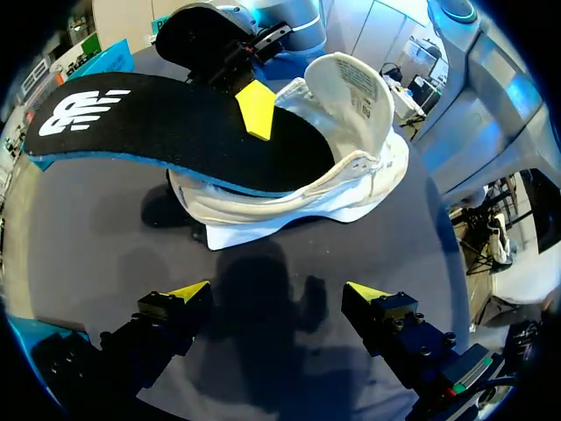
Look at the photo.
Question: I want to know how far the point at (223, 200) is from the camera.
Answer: Around 112 millimetres.

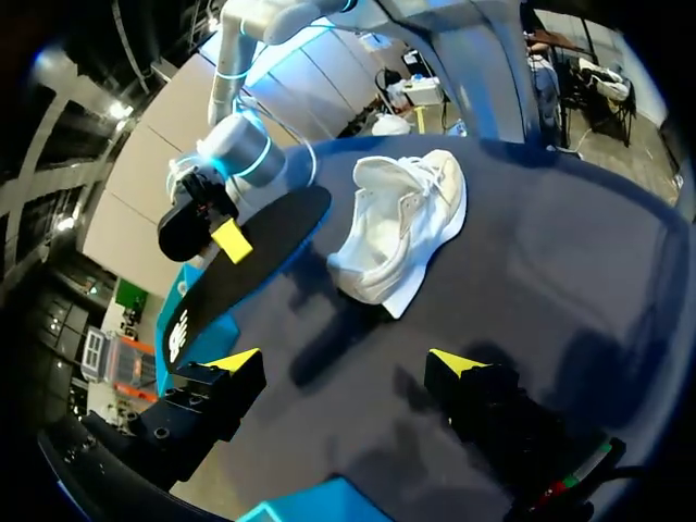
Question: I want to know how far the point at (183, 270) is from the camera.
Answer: Around 651 millimetres.

